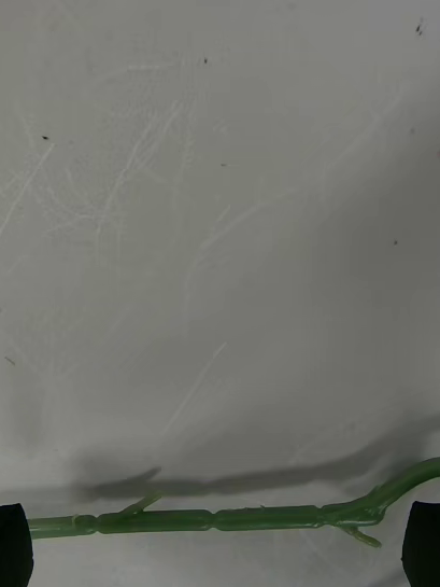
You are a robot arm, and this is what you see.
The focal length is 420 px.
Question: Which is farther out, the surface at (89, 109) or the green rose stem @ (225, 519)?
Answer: The green rose stem @ (225, 519)

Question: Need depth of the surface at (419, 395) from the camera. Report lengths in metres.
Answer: 0.101 metres

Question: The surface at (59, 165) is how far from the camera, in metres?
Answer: 0.088 metres

